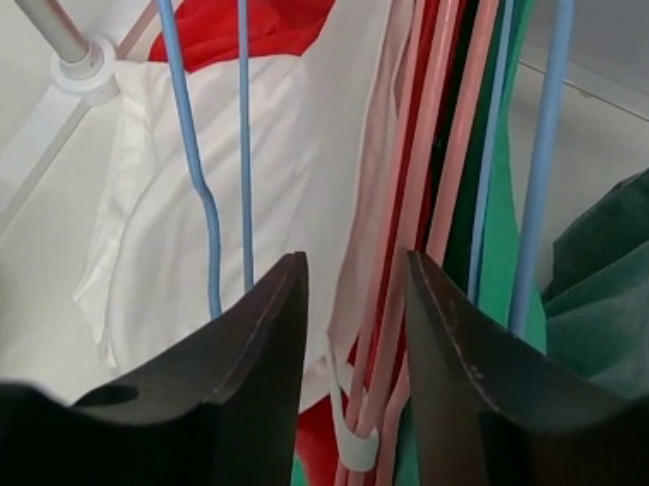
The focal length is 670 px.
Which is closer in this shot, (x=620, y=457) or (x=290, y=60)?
(x=620, y=457)

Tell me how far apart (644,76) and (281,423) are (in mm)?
539

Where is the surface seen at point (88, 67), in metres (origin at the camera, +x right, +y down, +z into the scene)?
(-0.189, -0.141, 0.535)

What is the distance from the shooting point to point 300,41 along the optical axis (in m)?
0.51

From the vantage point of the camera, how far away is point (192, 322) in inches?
17.42

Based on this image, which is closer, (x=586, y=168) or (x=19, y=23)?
(x=586, y=168)

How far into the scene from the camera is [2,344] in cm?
52.2

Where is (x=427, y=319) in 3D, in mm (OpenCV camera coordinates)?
(16, 12, 105)

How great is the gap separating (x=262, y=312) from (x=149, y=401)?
3.7 cm

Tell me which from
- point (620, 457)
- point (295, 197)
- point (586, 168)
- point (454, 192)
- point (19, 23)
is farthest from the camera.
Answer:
point (19, 23)

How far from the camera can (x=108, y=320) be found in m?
0.50

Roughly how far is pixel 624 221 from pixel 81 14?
1.582 feet

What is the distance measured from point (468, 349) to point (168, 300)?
39.1 centimetres

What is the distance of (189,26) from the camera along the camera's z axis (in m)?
0.56

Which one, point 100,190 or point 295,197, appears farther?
point 100,190

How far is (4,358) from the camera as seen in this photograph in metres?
0.52

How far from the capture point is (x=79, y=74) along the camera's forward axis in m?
0.54

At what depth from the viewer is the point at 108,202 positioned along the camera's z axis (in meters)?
0.54

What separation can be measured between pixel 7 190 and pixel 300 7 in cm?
27.6

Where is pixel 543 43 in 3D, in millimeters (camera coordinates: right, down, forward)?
(188, -171, 553)

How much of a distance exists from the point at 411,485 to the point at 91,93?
1.511 feet

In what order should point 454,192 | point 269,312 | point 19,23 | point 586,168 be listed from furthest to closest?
point 19,23
point 586,168
point 454,192
point 269,312

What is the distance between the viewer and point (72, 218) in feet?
1.78
